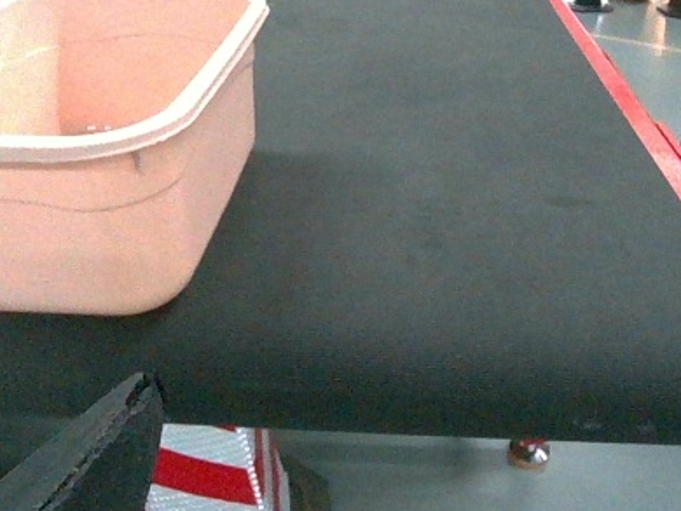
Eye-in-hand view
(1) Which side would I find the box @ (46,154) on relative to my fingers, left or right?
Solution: Pretty sure it's left.
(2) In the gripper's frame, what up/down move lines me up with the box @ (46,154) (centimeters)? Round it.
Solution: It's 8 centimeters down.
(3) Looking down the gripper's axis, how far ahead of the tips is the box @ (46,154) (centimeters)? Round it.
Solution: 26 centimeters in the pointing direction.
